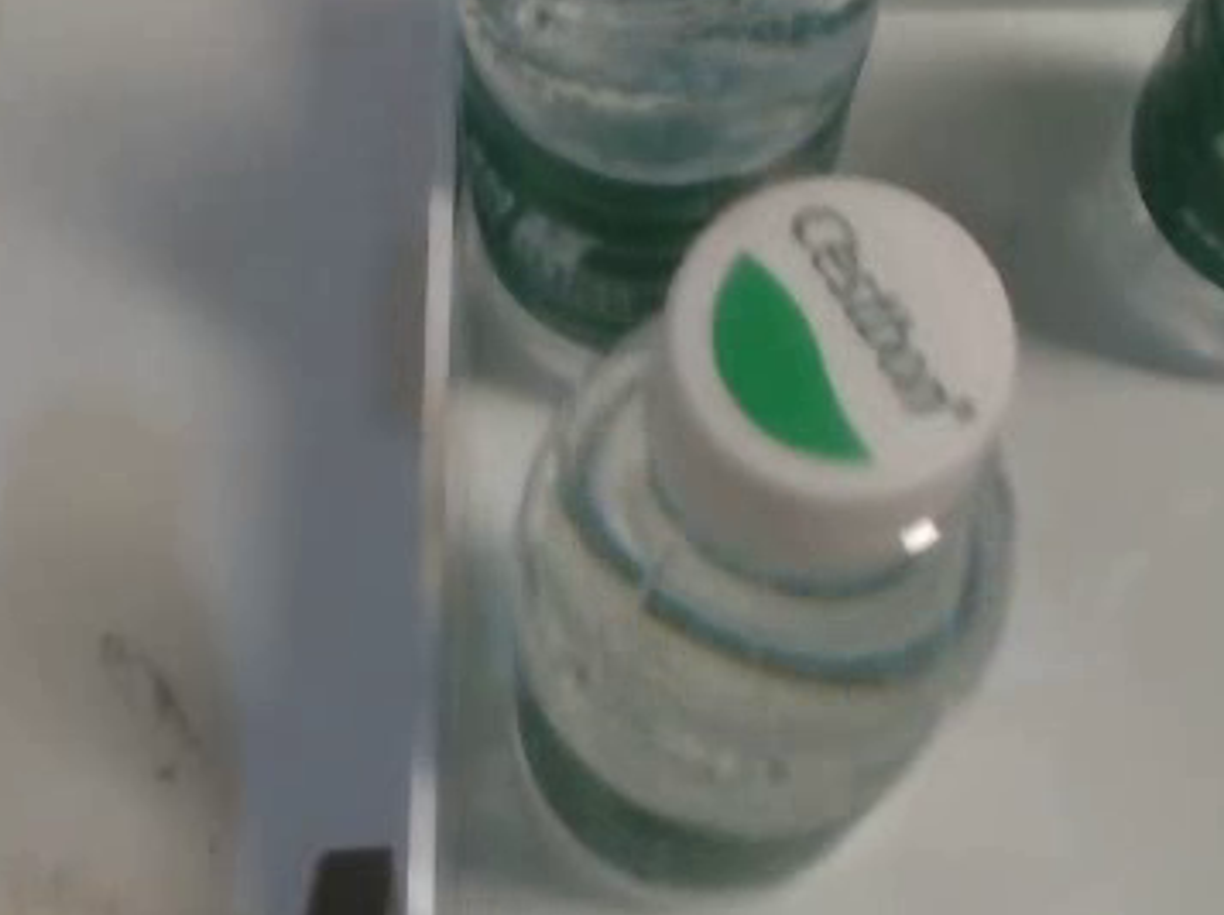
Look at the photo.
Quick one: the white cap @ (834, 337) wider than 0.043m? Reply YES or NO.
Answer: NO
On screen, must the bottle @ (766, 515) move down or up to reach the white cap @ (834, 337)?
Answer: up
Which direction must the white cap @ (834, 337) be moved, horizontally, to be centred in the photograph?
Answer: left
